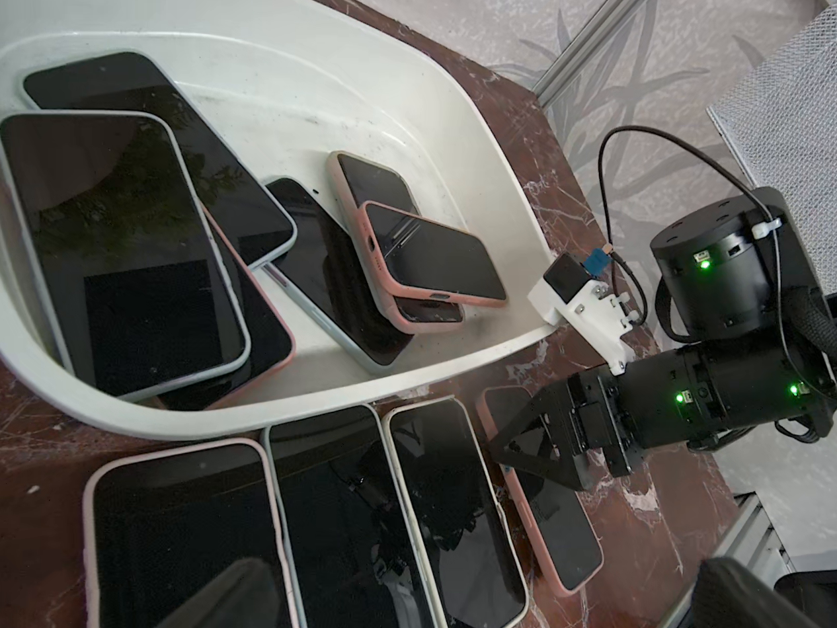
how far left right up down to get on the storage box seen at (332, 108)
5.3 inches left and 2.9 inches up should do it.
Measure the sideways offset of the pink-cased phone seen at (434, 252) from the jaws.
That's 1.5 inches left.
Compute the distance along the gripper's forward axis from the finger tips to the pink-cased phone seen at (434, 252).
The pink-cased phone seen at (434, 252) is 11.3 inches ahead.
